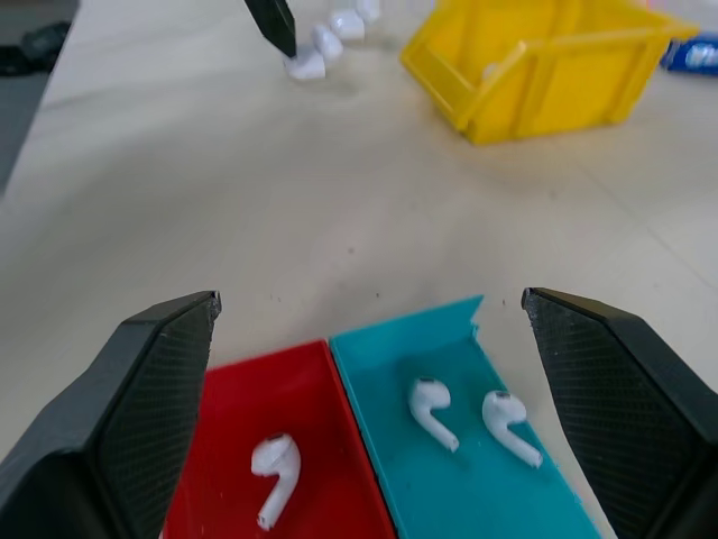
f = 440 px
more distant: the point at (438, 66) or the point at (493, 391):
point at (438, 66)
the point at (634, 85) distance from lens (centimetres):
34.4
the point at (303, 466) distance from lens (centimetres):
17.4
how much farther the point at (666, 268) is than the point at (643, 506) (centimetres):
20.1
